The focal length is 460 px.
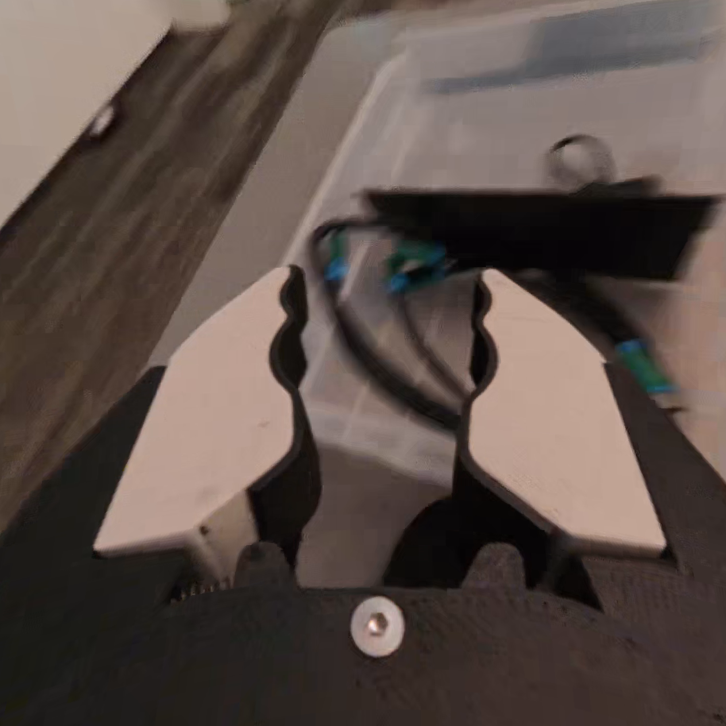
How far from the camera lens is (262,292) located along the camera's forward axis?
114 mm

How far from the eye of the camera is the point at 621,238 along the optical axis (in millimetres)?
238

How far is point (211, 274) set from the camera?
1.395 ft

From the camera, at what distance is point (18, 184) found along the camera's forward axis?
223.9 centimetres

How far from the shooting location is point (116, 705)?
5.1 centimetres

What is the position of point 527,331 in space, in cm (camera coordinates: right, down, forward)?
(3.6, -0.8, 9.8)

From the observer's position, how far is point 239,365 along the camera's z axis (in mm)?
94

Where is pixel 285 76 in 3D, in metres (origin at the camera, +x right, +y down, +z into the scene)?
(-0.365, -1.375, 2.063)

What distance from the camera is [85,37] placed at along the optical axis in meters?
2.384

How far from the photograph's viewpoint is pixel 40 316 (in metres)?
1.829

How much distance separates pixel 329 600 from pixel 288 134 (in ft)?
1.709

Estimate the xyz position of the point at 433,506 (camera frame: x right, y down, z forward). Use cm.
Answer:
(3.9, 7.3, 25.4)

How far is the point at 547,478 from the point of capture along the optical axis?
2.79 inches
